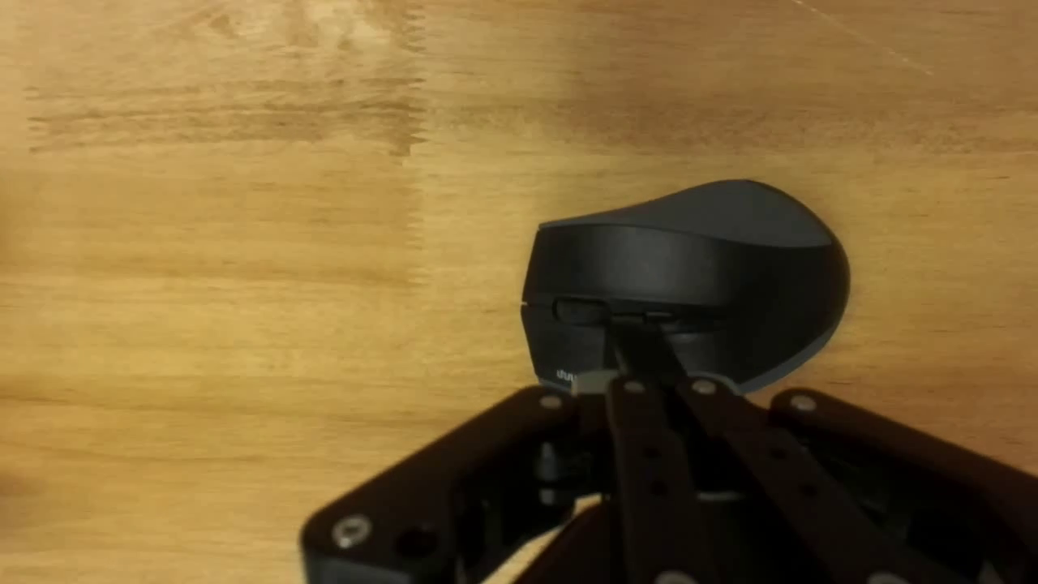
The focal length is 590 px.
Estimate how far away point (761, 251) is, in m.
0.17
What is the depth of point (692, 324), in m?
0.17
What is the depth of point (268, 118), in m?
0.20
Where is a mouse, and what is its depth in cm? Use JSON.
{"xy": [715, 262], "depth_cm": 17.2}
